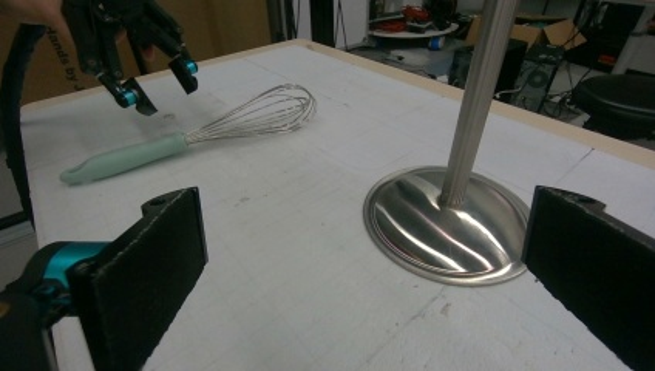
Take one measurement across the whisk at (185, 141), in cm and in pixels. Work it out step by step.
Real span ~ 32.3 cm
Opposite edges: (63, 182), (314, 98)
Span in pixels = sqrt((314 - 63)**2 + (182 - 98)**2) = 265 px
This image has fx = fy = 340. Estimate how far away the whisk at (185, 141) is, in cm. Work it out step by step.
Depth = focal length * real span / span in pixels = 340 * 32.3 / 265 = 41.4 cm
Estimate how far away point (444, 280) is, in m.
0.240
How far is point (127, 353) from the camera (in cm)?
5.8
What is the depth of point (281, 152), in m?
0.390
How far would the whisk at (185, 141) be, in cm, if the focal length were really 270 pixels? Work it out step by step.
Depth = focal length * real span / span in pixels = 270 * 32.3 / 265 = 32.9 cm
